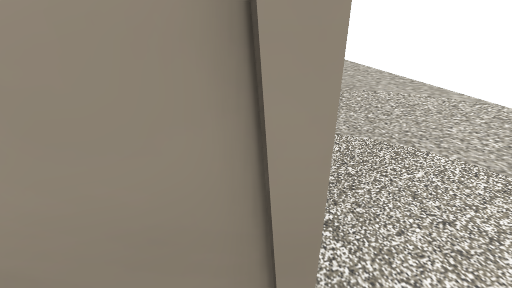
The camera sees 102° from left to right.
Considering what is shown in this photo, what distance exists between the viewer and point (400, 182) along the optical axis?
73.6 cm

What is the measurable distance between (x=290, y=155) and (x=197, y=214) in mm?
120

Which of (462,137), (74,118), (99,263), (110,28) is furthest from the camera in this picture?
(462,137)

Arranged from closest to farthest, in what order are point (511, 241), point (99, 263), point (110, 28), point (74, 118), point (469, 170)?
point (110, 28), point (74, 118), point (99, 263), point (511, 241), point (469, 170)

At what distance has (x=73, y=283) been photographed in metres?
0.240

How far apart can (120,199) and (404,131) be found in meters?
1.187

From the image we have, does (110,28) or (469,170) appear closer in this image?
(110,28)

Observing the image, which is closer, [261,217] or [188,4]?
[188,4]

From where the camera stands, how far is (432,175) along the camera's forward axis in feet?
2.467

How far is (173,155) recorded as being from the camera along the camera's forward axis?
0.182 meters

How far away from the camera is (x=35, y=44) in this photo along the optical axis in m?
0.126

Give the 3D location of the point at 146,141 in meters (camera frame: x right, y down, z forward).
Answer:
(-0.089, -0.002, 0.171)

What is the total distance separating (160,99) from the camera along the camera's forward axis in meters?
0.156

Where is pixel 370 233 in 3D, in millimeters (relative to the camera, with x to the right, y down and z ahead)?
(318, 249, 583)

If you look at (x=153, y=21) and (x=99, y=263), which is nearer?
(x=153, y=21)

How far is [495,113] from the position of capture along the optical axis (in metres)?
1.091

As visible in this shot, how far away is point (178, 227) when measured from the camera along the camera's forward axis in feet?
0.745

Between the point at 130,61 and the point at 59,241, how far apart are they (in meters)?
0.197

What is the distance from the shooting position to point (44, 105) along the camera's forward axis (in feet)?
0.472

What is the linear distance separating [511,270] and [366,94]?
119.9 centimetres

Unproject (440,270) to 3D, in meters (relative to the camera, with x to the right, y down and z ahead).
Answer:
(0.431, 0.295, 0.490)

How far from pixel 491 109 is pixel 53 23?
5.648ft

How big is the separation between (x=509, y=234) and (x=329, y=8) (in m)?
0.811
